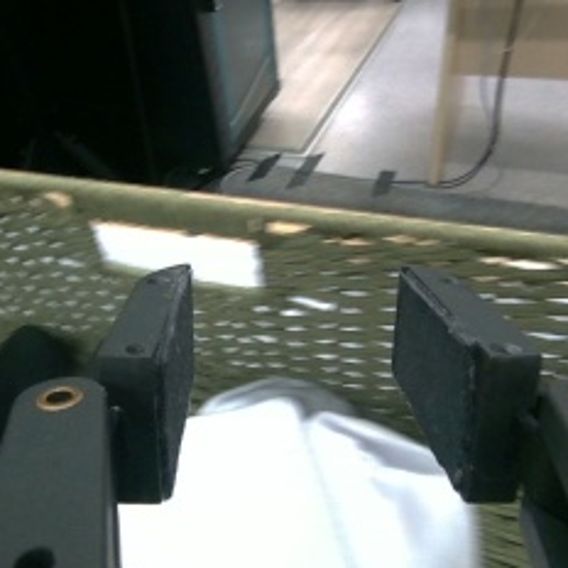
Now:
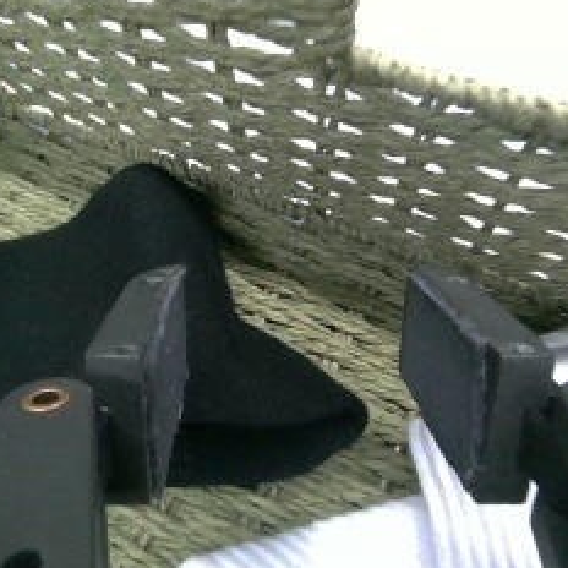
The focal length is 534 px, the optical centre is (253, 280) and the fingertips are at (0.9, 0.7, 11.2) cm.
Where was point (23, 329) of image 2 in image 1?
out of view
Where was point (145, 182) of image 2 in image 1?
[29, 334]
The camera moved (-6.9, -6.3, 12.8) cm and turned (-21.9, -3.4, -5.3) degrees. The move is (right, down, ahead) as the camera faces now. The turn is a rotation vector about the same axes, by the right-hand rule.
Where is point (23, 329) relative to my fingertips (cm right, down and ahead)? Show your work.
Same point in image 1: out of view, so can't triangulate
Estimated depth ≈ 14.9 cm
Right of the camera = (x - centre x) * depth / focal length = (23 - 253) * 14.9 / 534 = -6.4 cm
Down from the camera = (y - centre y) * depth / focal length = (329 - 280) * 14.9 / 534 = 1.4 cm
Offset = (right, down, depth) - fingertips = (-6.4, 1.4, 14.9) - (0.9, 0.7, 11.2) = (-7.3, 0.7, 3.7) cm
Would the fingertips close on that exact spot? no
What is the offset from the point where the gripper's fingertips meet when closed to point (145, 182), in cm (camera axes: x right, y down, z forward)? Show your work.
Same point in image 1: (29, 334)
Lens distortion: small
Without the rotation = (29, 334) rotated by (21.9, 3.4, 5.3) degrees = (63, 107)
Parallax in x = 63 - 145 = -82 px
Pixels from centre = 63 - 253 = -190 px
Depth = (focal length * move right - pixels from centre * move ahead) / parallax = (534 * (-6.9) - (-190) * 12.8) / (-82) = (-3684.6 - (-2432)) / (-82) = -1252.6 / (-82) = 15.3 cm
Right of the camera = (x - centre x) * depth / focal length = (145 - 253) * 15.3 / 534 = -3.1 cm
Down from the camera = (y - centre y) * depth / focal length = (182 - 280) * 15.3 / 534 = -2.8 cm
Offset = (right, down, depth) - fingertips = (-3.1, -2.8, 15.3) - (0.9, 0.7, 11.2) = (-4.0, -3.5, 4.1) cm
Would the fingertips close on that exact spot? no
